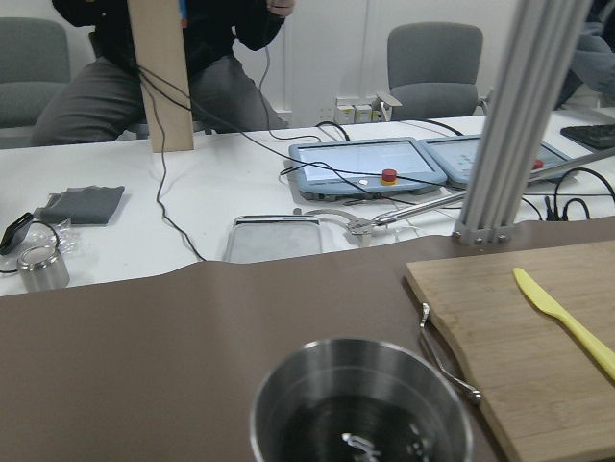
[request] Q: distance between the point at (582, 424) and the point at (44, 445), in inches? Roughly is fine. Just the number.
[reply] 16
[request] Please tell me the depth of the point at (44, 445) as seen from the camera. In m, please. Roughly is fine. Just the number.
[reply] 0.34
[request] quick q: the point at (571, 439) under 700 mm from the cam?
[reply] Yes.
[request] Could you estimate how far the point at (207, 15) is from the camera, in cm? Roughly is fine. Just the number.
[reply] 124
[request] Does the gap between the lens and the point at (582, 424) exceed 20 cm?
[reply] Yes.
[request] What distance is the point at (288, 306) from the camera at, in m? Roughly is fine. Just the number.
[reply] 0.47
